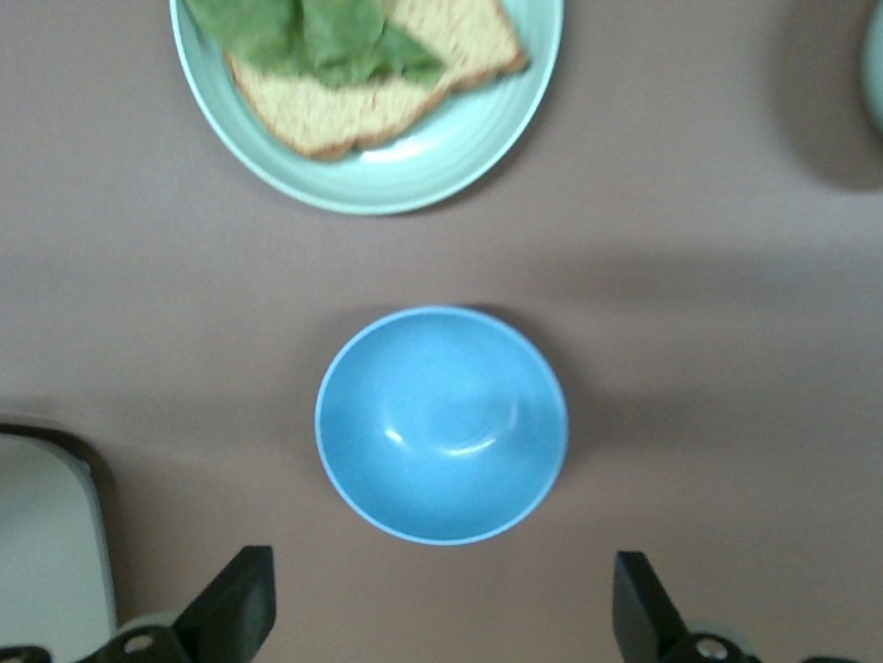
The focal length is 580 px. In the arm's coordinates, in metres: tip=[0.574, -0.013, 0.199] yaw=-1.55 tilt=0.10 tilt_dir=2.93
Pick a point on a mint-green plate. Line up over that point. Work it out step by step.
Mint-green plate: at (428, 164)
Spot straight below the gripper: (471, 406)
Gap right in the image ≈ -0.021 m
Gap up in the image ≈ 0.141 m
Image right, in the arm's axes = (cos(yaw), sin(yaw)) = (cos(-1.55), sin(-1.55)) = (0.021, -1.000)
Image up, in the arm's axes = (-sin(yaw), cos(yaw)) = (1.000, 0.021)
Move = gap right × image right + gap up × image up = -0.021 × (0.021, -1.000) + 0.141 × (1.000, 0.021) = (0.141, 0.024) m
Target = tip + move = (0.574, -0.013) + (0.141, 0.024) = (0.715, 0.011) m
Length of the move = √(0.141² + 0.024²) = 0.143 m
Lined up to begin with (within 0.02 m)? 0.143 ≥ 0.02, so no
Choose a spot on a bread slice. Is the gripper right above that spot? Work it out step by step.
Bread slice: at (325, 122)
Spot straight below the gripper: (471, 406)
Gap right in the image ≈ -0.074 m
Gap up in the image ≈ 0.163 m
Image right, in the arm's axes = (cos(yaw), sin(yaw)) = (cos(-1.55), sin(-1.55)) = (0.021, -1.000)
Image up, in the arm's axes = (-sin(yaw), cos(yaw)) = (1.000, 0.021)
Move = gap right × image right + gap up × image up = -0.074 × (0.021, -1.000) + 0.163 × (1.000, 0.021) = (0.161, 0.077) m
Target = tip + move = (0.574, -0.013) + (0.161, 0.077) = (0.735, 0.064) m
Length of the move = √(0.161² + 0.077²) = 0.178 m
Lined up (within 0.02 m)? 0.178 ≥ 0.02, so no
